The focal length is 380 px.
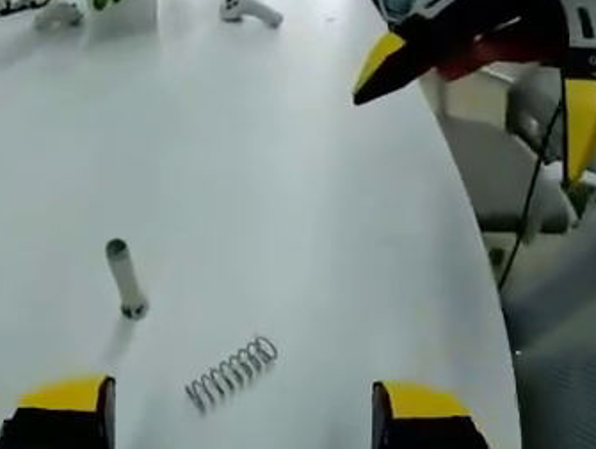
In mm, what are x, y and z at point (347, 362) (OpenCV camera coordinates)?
(31, 81, 210)

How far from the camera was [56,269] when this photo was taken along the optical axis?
0.22 meters

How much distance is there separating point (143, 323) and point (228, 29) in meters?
0.58

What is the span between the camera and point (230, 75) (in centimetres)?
46.0

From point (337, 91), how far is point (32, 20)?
0.80 meters

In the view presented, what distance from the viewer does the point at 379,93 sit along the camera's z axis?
211 mm

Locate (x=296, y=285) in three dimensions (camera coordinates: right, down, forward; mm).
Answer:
(-1, 40, 243)

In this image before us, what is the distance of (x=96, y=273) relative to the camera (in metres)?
0.22

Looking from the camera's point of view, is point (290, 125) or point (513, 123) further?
point (513, 123)

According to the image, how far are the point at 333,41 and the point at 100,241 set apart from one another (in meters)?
0.56

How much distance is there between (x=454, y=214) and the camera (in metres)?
0.32

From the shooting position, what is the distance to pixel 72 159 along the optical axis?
0.30 m

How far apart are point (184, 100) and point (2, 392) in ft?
1.15

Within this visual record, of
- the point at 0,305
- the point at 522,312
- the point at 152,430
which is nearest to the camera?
the point at 152,430

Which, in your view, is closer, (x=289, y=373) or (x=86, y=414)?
(x=86, y=414)

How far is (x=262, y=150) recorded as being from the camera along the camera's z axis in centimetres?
34.6

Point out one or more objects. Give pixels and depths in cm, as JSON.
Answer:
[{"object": "spring", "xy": [232, 375], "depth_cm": 19.3}, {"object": "pin", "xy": [125, 277], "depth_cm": 18.2}]

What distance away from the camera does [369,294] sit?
24.7 cm
